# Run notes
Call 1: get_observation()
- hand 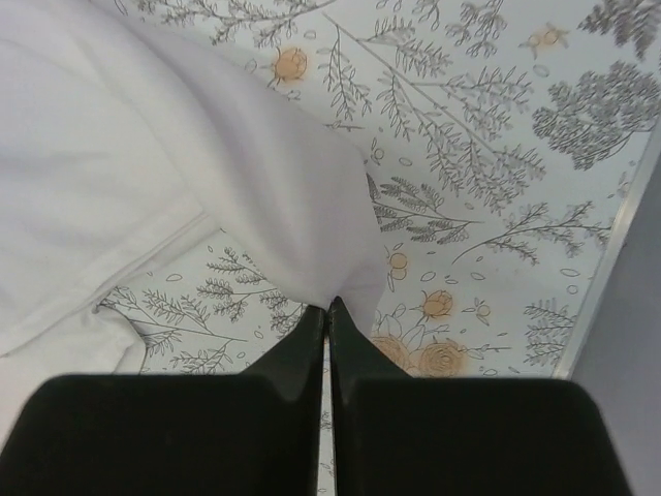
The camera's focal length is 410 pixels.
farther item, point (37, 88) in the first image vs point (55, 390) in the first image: point (37, 88) in the first image
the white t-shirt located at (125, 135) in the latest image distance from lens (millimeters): 256
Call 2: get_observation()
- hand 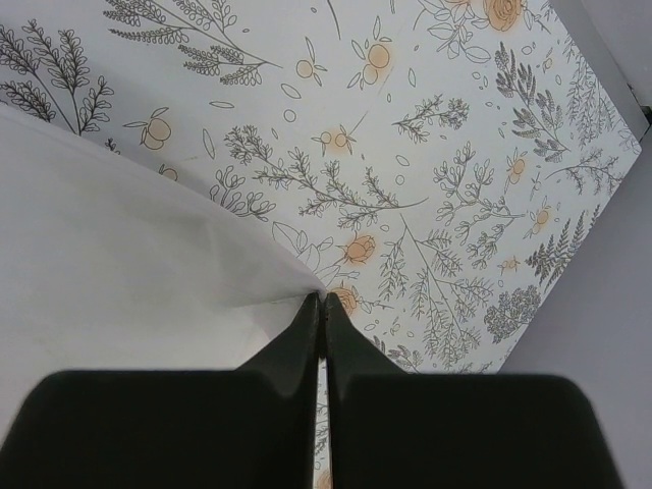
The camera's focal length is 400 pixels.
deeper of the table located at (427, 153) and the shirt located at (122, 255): table
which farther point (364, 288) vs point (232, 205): point (364, 288)
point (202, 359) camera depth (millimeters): 221
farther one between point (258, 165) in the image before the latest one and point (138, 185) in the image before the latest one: point (138, 185) in the image before the latest one
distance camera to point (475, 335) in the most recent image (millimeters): 329
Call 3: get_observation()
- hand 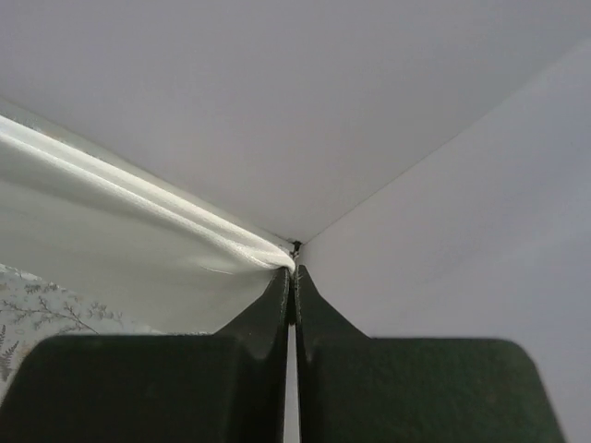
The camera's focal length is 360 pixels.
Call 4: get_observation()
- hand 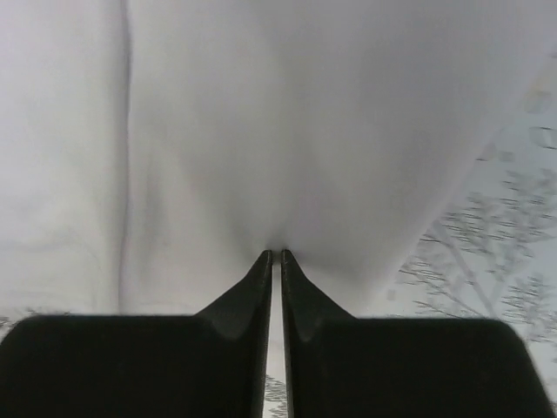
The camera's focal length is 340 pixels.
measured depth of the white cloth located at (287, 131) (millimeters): 121
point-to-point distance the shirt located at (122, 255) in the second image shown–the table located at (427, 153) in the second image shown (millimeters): 176
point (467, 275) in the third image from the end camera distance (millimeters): 297
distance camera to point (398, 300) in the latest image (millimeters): 156
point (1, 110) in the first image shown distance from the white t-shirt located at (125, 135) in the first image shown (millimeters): 85
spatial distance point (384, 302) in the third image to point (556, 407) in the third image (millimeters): 254
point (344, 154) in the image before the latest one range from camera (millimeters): 638
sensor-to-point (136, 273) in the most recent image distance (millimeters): 157
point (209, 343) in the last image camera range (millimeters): 35
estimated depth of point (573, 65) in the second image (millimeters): 269
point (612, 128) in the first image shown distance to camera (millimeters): 229
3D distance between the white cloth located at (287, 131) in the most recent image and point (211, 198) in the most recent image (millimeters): 40
